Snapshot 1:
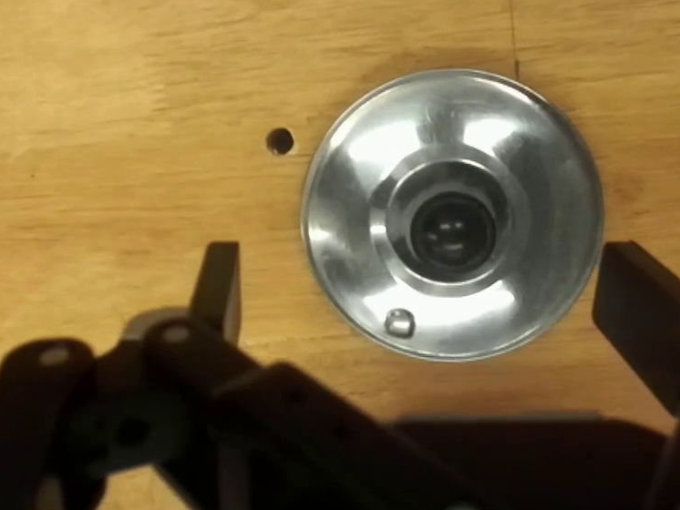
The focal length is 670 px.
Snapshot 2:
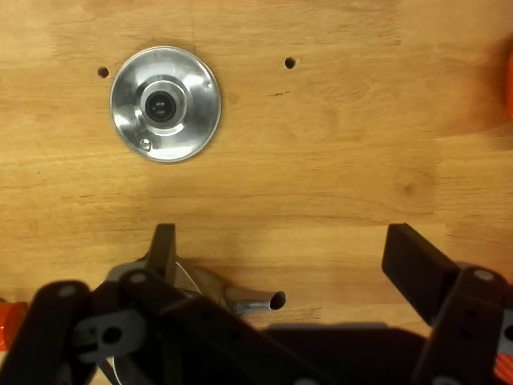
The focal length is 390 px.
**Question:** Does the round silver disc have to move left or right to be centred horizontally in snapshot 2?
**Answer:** right

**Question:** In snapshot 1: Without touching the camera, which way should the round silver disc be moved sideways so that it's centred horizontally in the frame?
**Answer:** left

